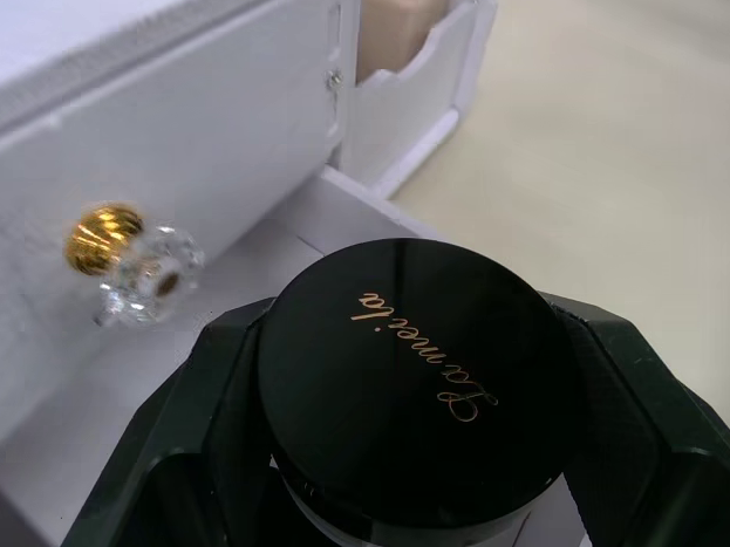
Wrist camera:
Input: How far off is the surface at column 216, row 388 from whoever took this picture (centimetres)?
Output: ~6.3 centimetres.
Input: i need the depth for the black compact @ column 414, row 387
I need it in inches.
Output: ~2.7 inches.
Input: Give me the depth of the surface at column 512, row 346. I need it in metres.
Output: ~0.074 metres.
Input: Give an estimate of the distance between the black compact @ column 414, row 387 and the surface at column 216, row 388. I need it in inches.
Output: ~1.1 inches.
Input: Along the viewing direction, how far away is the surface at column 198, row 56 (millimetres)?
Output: ~83 millimetres.
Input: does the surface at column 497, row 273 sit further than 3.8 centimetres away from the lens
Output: Yep.
